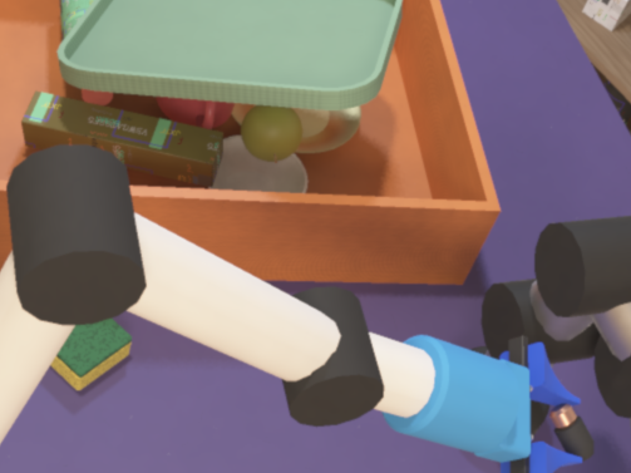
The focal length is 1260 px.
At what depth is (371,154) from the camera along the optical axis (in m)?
1.388

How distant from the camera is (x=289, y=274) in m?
1.247

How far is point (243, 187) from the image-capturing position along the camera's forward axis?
131.0 centimetres

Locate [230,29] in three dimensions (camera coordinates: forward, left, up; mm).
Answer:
(1272, 85, 208)

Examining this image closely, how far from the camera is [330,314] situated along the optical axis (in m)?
0.738

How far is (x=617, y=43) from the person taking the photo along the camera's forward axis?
2172 millimetres

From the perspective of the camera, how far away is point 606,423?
4.040 feet

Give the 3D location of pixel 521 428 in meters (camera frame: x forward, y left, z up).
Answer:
(0.828, -0.136, -0.127)

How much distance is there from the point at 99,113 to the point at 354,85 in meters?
0.273

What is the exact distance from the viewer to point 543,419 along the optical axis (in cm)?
117.8

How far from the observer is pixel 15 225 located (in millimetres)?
578

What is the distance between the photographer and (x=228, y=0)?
132.7 centimetres

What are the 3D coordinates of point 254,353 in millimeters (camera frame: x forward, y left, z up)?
(682, 33, -63)
